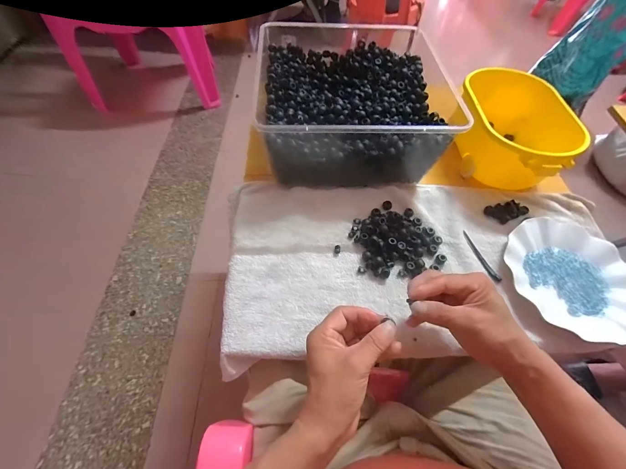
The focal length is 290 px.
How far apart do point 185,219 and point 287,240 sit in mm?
754

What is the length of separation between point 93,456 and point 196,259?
54.0 cm

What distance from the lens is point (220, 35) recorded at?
176.8 centimetres

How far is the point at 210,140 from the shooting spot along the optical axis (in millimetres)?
1313

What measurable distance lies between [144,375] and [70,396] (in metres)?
0.178

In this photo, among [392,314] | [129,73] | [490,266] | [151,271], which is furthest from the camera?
[129,73]

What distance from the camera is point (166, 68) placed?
1.701m

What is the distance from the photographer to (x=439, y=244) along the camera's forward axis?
1.463 ft

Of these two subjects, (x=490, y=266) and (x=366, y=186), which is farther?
(x=366, y=186)

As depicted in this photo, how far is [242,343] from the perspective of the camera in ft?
1.187

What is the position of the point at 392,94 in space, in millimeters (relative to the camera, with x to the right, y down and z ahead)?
(137, -241, 492)

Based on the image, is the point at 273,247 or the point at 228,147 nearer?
the point at 273,247

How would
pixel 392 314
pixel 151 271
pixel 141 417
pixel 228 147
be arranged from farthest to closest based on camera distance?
pixel 228 147 → pixel 151 271 → pixel 141 417 → pixel 392 314

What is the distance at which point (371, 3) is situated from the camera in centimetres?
135.6

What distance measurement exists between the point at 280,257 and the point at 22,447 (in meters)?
1.233

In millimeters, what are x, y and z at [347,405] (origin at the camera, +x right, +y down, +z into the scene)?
(31, 153, 258)

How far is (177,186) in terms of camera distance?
1.141 meters

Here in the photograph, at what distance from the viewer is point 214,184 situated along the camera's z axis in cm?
110.8

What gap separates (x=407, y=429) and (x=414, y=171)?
1.339 ft

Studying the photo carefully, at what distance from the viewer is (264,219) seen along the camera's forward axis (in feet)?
1.510

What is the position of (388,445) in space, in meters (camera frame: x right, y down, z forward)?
(0.094, 0.264, 0.359)

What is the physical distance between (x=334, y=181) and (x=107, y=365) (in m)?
0.800

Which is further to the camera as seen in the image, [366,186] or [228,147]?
[228,147]
